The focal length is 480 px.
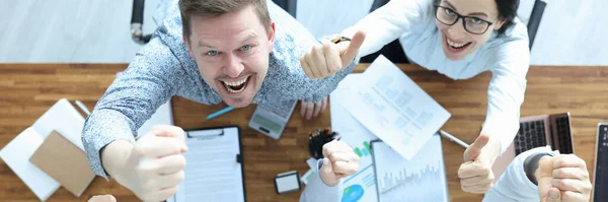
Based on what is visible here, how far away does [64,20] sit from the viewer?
2.30 m

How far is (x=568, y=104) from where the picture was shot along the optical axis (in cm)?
159

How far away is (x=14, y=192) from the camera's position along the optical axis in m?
1.43

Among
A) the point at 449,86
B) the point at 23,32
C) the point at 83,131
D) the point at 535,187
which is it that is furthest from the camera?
the point at 23,32

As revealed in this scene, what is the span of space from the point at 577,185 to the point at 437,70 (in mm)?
572

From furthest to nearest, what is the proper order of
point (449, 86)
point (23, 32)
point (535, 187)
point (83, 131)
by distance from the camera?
point (23, 32) > point (449, 86) > point (535, 187) > point (83, 131)

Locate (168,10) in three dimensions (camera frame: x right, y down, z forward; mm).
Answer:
(-427, -285, 1518)

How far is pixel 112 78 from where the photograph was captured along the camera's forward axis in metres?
1.49

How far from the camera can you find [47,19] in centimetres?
230

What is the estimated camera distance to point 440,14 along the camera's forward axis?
1402mm

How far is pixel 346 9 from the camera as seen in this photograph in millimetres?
2396

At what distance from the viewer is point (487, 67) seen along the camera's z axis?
1.53 meters

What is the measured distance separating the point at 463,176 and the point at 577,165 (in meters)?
0.28

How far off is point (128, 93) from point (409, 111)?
864 millimetres

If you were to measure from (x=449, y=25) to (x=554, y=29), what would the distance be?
52.4 inches

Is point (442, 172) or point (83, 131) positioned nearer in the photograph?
point (83, 131)

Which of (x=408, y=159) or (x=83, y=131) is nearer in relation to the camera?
(x=83, y=131)

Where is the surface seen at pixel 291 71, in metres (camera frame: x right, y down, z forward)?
(-0.04, -0.08, 1.35)

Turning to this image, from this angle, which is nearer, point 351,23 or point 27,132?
point 27,132

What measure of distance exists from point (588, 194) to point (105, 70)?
139 centimetres

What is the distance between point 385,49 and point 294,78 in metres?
0.56

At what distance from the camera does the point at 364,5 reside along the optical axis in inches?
94.6

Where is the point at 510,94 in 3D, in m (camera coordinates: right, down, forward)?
(0.60, -0.02, 1.41)
